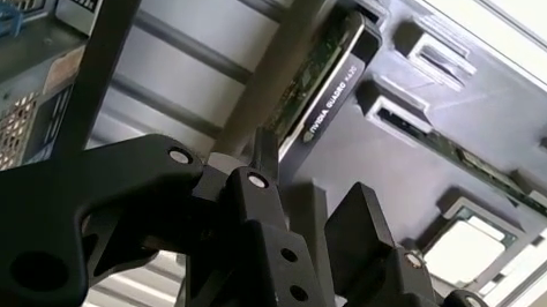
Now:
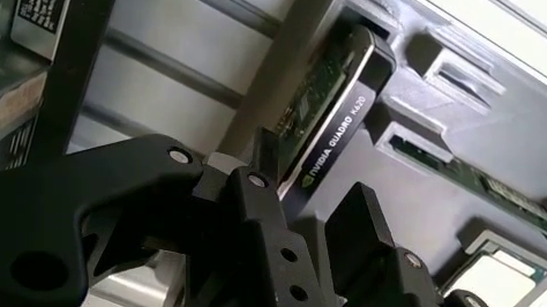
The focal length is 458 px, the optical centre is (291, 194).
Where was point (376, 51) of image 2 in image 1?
[366, 29]
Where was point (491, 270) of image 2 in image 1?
[465, 234]
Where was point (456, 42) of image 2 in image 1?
[437, 30]
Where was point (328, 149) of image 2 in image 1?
[325, 110]
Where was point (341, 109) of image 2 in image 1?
[336, 76]
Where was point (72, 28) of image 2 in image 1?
[108, 9]
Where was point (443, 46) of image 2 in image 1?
[425, 32]
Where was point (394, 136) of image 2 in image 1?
[381, 109]
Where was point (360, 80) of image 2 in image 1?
[353, 52]
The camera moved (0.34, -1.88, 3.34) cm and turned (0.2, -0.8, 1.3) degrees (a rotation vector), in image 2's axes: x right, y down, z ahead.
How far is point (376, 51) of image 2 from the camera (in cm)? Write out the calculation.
In image 1: (366, 29)
Lens distortion: small
Corrected for the turn = (366, 29) rotated by (-0.2, 0.8, -1.3) degrees = (369, 29)
Shift in y = 29 - 51 = -22 px
Pixels from centre = 29 - 194 = -165 px
Depth = (focal length * move down - pixels from centre * move ahead) / shift = (458 * (-1.88) - (-165) * 3.34) / (-22) = (-861.04 - (-551.1)) / (-22) = -309.94 / (-22) = 14.1 cm
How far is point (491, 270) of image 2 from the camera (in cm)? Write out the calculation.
In image 1: (465, 234)
Lens distortion: small
Corrected for the turn = (465, 234) rotated by (-0.2, 0.8, -1.3) degrees = (473, 232)
Shift in y = 232 - 270 = -38 px
Pixels from centre = 232 - 194 = 38 px
Depth = (focal length * move down - pixels from centre * move ahead) / shift = (458 * (-1.88) - 38 * 3.34) / (-38) = (-861.04 - 126.92) / (-38) = -987.96 / (-38) = 26.0 cm
